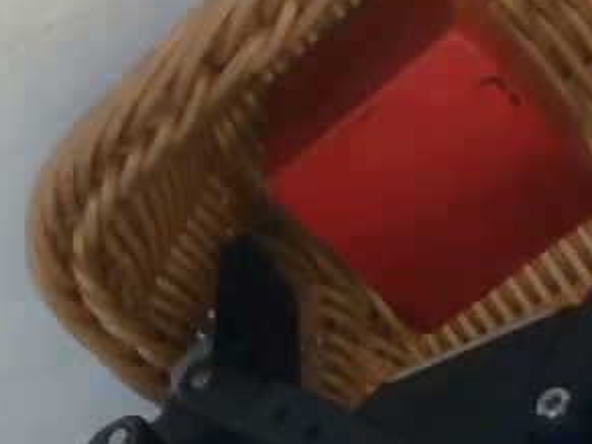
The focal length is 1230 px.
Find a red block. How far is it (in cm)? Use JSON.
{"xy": [428, 149], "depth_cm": 23.1}
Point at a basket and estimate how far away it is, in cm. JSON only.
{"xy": [119, 206], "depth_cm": 24.7}
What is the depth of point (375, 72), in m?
0.23
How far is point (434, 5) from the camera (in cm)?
23.1
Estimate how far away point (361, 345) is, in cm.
31.5
